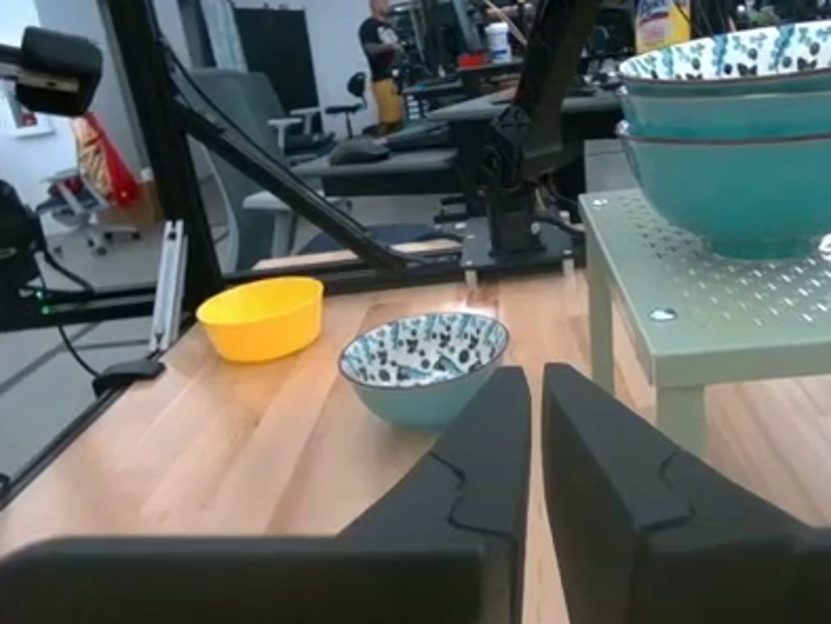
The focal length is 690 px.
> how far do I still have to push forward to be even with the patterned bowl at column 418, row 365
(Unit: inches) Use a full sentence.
Along the tool axis, the patterned bowl at column 418, row 365 sits beyond the tool tip by 14.5 inches.
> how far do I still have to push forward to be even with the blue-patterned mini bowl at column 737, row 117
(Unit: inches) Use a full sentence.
Along the tool axis, the blue-patterned mini bowl at column 737, row 117 sits beyond the tool tip by 5.6 inches.
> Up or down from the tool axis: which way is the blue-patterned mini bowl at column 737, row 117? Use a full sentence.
For pointing at the blue-patterned mini bowl at column 737, row 117, the required vertical shift in the gripper frame is up.
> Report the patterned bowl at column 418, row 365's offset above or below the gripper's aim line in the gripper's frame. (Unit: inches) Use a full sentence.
The TCP, moving up or down in the gripper's frame to center on the patterned bowl at column 418, row 365, needs to go 7.6 inches down.
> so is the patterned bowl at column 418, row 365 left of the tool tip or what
Yes.
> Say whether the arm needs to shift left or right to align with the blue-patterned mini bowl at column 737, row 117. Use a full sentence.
Relative to the gripper, the blue-patterned mini bowl at column 737, row 117 is on the right.
